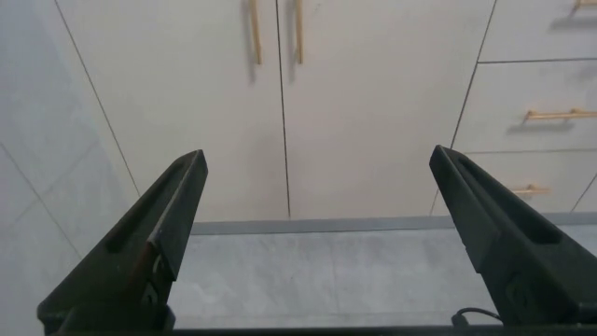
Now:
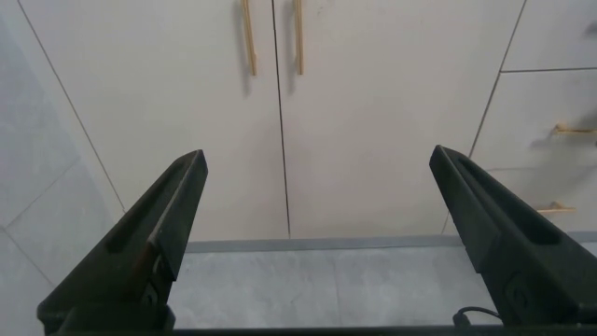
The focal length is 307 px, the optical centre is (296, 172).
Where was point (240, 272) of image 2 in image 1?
[243, 251]
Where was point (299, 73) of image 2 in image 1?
[300, 62]
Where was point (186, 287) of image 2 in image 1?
[193, 265]
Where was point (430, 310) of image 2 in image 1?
[419, 284]
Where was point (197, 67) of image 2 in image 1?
[208, 57]
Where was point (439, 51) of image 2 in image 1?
[423, 44]
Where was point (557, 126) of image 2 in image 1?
[529, 112]
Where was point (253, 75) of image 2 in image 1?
[258, 64]
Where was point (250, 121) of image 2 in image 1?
[255, 107]
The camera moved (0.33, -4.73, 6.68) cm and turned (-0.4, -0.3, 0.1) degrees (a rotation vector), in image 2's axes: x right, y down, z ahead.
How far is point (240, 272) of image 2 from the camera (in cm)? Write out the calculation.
In image 1: (243, 251)
Lens distortion: small
Without the rotation = (243, 251) rotated by (0.4, 0.3, -0.1) degrees = (245, 249)
Disparity in y = 249 - 272 = -23 px
Pixels from centre = 249 - 172 = 77 px
Depth = (focal length * move down - pixels from centre * move ahead) / disparity = (307 * (-4.73) - 77 * 6.68) / (-23) = (-1452.11 - 514.36) / (-23) = -1966.47 / (-23) = 85.5 cm
